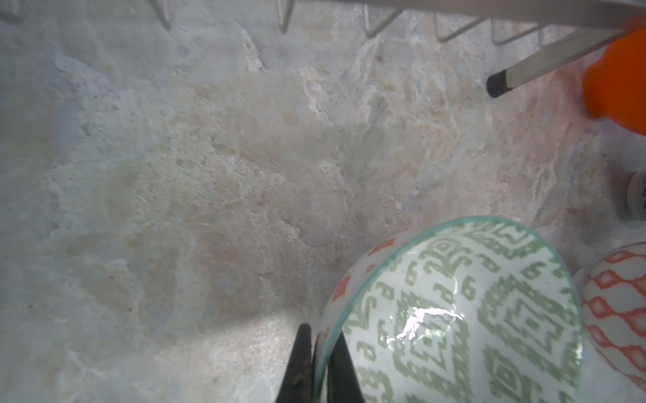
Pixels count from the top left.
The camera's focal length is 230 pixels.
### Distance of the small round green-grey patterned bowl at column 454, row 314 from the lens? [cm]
Approximately 12.3 cm.

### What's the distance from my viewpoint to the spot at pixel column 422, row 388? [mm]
123 mm or so.

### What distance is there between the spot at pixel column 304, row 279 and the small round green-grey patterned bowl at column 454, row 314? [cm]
The distance is about 8.4 cm.

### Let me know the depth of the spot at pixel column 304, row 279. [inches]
5.2 in from the camera.

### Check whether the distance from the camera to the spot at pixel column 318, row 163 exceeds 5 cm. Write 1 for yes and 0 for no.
1

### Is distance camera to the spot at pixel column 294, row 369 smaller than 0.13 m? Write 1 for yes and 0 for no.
1

